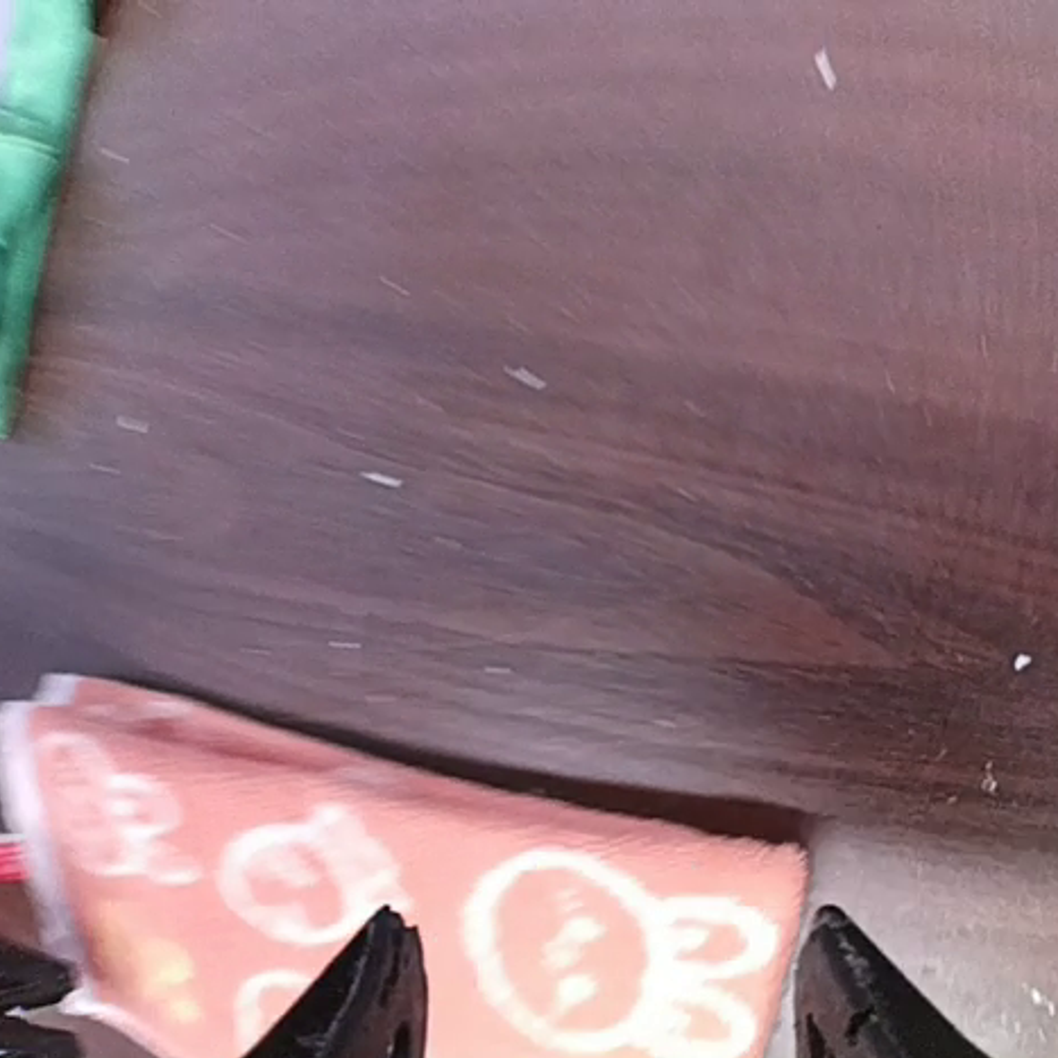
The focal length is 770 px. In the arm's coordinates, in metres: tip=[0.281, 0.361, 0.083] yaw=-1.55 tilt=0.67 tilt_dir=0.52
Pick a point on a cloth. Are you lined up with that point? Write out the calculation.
Cloth: pixel (211, 850)
Going straight down, the gripper lands at: (707, 854)
Error right in the image ≈ -0.128 m
Error up in the image ≈ -0.012 m
Image right, in the arm's axes = (cos(yaw), sin(yaw)) = (cos(-1.55), sin(-1.55)) = (0.021, -1.000)
Image up, in the arm's axes = (-sin(yaw), cos(yaw)) = (1.000, 0.021)
Move = error right × image right + error up × image up = -0.128 × (0.021, -1.000) + (-0.012) × (1.000, 0.021) = (-0.015, 0.128) m
Goal = tip + move = (0.281, 0.361) + (-0.015, 0.128) = (0.266, 0.489) m
Length of the move = √((-0.015)² + 0.128²) = 0.129 m
Lined up (within 0.02 m)? 0.129 ≥ 0.02, so no
